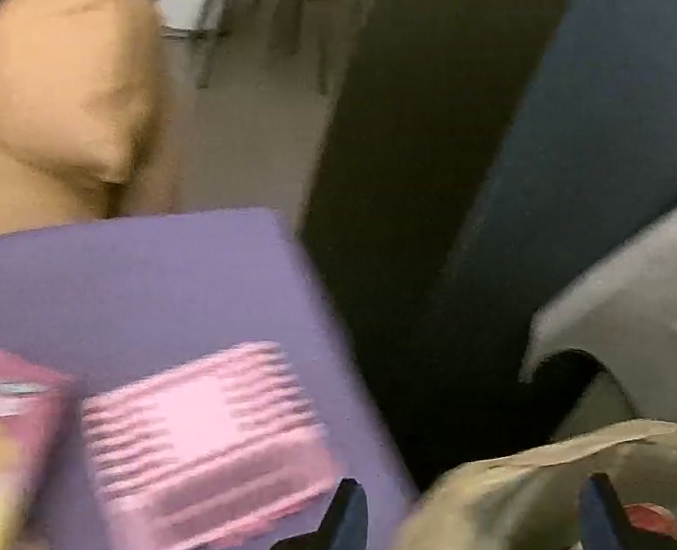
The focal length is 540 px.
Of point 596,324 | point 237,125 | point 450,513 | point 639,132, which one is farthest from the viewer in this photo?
point 237,125

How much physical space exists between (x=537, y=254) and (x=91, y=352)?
0.27m

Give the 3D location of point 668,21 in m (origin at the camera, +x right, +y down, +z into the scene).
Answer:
(0.167, -0.149, 0.233)

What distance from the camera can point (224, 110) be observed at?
1.82 meters

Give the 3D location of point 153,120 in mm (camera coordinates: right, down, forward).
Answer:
(-152, -125, 404)

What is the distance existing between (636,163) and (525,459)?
0.20 meters

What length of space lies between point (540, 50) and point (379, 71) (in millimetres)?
321

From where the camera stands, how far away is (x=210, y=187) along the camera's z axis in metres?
1.44

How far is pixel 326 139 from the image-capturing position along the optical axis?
2.420ft

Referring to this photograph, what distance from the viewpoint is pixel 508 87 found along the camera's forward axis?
0.29m

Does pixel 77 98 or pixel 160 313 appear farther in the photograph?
pixel 77 98

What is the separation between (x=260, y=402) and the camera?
178 mm

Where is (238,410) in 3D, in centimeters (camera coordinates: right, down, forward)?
(-3.4, 4.3, 17.4)

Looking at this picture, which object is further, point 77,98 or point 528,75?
point 77,98

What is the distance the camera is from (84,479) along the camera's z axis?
181mm

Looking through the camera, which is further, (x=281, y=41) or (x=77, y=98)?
(x=281, y=41)

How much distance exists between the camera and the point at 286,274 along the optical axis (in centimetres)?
29.2

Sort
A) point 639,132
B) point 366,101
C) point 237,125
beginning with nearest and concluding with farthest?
point 639,132 → point 366,101 → point 237,125

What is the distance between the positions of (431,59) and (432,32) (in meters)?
0.03

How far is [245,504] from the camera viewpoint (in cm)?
17.0

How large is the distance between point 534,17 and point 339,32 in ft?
8.12

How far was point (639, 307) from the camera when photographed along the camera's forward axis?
0.34 m

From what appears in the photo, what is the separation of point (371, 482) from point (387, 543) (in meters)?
0.03
